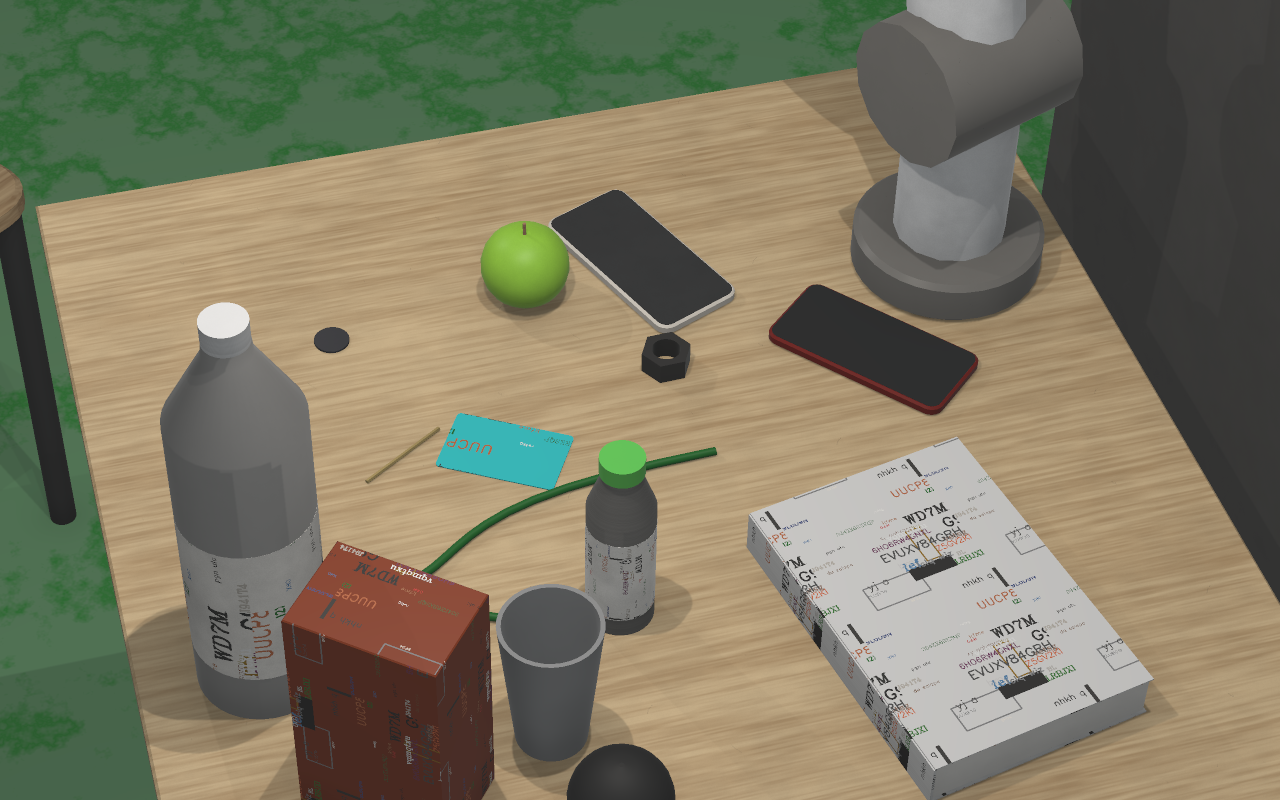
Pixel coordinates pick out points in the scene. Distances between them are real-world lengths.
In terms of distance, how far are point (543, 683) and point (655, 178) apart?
0.586 m

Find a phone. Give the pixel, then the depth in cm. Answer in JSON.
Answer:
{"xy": [874, 349], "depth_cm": 204.8}

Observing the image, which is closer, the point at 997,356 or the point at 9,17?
the point at 997,356

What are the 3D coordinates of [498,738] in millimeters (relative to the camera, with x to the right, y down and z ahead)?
(-90, 216, 1802)

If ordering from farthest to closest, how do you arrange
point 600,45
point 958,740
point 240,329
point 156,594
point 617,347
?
point 600,45
point 617,347
point 156,594
point 958,740
point 240,329

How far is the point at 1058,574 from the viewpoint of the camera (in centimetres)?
186.3

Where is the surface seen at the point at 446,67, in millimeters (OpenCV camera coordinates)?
(-246, -423, 3591)

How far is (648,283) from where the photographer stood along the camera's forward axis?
2093 mm

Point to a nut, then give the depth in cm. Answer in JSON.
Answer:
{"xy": [665, 348], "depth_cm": 204.5}

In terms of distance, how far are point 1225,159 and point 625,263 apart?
1.481 ft

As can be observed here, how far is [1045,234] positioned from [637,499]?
1.694 ft

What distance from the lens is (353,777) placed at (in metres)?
1.716

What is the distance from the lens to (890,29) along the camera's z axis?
1.956 metres

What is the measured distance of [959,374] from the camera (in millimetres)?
2031

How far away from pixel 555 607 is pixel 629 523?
7.4cm

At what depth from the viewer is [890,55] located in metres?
1.969

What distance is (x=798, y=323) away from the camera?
6.776 feet

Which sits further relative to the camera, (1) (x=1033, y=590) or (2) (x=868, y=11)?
(2) (x=868, y=11)

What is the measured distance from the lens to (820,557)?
1870 millimetres
